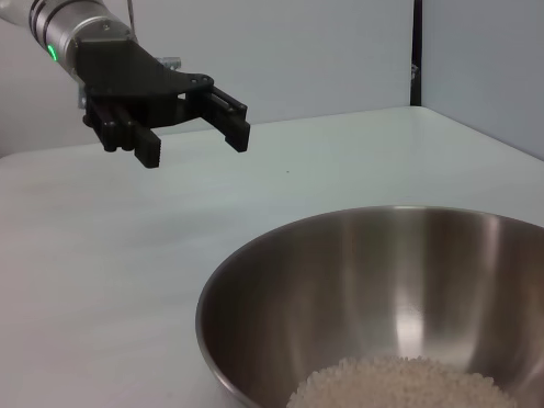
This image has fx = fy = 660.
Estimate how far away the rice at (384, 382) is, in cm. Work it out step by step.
True span: about 10.9 cm
Endpoints: (304, 382), (493, 382)
Apparent span = 493 - 304 = 189 px
Depth = focal length * true span / apparent span = 660 * 10.9 / 189 = 38.1 cm
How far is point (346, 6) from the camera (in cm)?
95.5
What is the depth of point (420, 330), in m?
0.418
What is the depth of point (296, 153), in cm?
82.7
